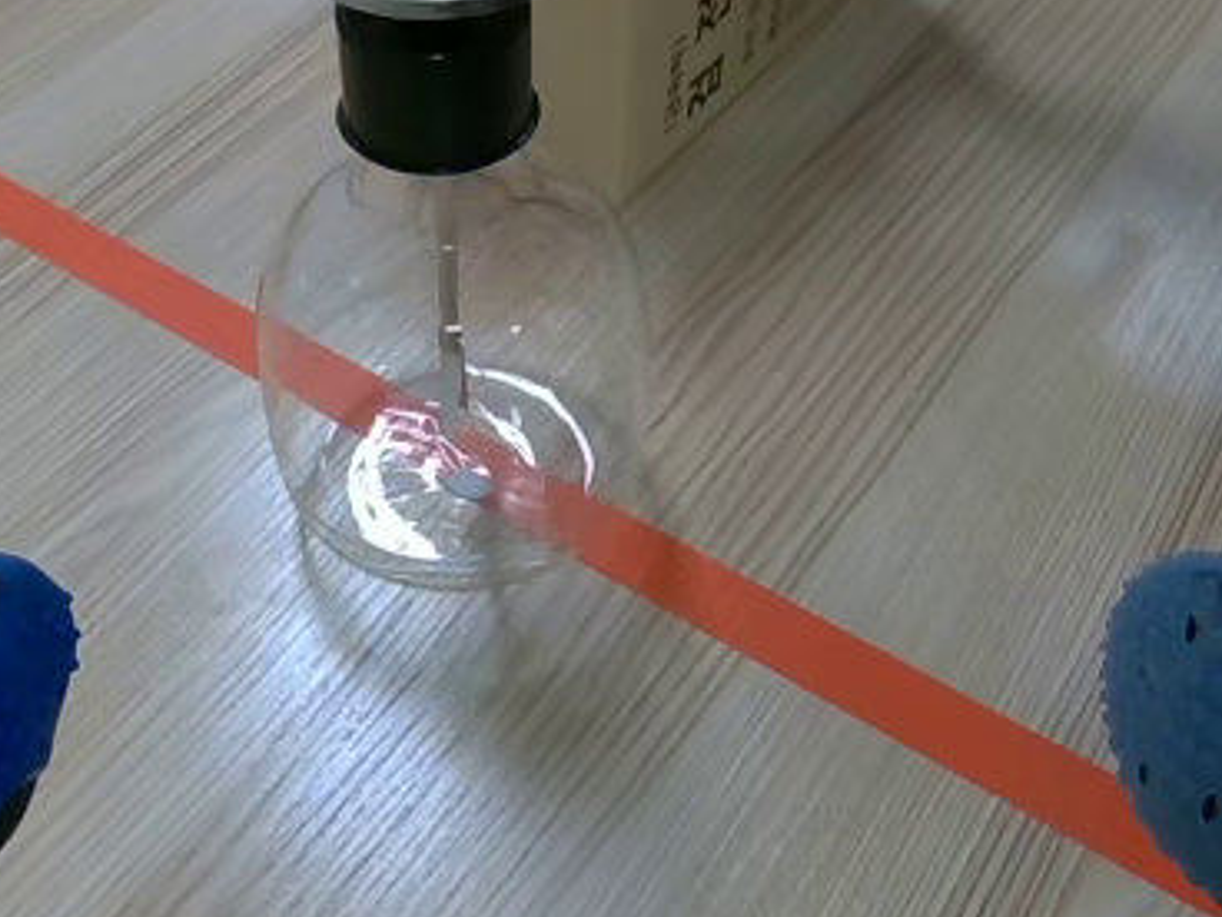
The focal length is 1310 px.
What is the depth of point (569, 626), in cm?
32.3
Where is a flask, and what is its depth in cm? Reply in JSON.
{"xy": [453, 347], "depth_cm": 27.7}
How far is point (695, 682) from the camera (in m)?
0.31
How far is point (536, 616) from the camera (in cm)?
32.5
